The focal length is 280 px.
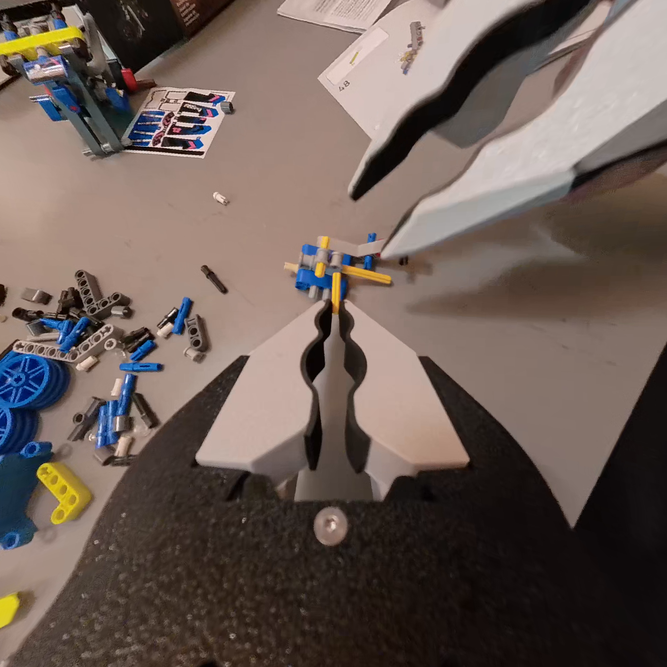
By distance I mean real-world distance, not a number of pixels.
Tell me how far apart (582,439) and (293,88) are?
12.80 inches

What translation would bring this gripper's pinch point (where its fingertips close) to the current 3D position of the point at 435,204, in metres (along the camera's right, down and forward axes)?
(0.036, -0.031, -0.054)

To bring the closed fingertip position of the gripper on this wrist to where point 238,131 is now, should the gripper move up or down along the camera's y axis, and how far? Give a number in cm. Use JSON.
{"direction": "up", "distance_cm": 15.3}

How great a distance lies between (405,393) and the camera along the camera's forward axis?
0.083 metres

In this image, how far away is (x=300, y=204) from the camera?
0.661ft

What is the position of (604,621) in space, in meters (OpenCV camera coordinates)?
(0.041, 0.044, 0.043)

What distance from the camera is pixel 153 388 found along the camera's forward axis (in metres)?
0.166

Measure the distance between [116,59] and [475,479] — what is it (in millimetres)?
401

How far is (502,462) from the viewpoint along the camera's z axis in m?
0.064

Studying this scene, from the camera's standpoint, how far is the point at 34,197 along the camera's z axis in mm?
228

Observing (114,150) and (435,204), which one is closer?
(435,204)

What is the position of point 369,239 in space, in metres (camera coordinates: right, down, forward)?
(0.023, -0.061, 0.181)

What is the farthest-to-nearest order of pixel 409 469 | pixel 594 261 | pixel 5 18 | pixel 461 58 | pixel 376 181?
pixel 5 18 > pixel 594 261 > pixel 376 181 > pixel 461 58 > pixel 409 469

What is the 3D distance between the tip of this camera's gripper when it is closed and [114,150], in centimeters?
24.4

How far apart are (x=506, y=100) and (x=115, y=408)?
24.9cm

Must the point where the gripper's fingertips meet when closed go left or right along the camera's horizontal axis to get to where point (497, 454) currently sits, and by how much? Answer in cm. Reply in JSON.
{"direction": "right", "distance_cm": 3.9}

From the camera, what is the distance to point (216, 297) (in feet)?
0.600

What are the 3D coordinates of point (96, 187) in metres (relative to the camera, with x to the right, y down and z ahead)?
(-0.191, -0.118, 0.226)

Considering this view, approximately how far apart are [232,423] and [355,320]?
6.2cm

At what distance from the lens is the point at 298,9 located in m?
0.277

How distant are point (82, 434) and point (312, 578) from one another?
182 millimetres

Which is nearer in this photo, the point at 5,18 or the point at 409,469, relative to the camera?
the point at 409,469

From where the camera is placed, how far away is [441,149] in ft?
0.674

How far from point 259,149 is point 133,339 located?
17.1 centimetres

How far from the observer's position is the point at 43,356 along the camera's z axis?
0.170 m

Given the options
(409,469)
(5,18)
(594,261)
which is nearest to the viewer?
(409,469)

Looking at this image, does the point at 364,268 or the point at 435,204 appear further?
the point at 364,268
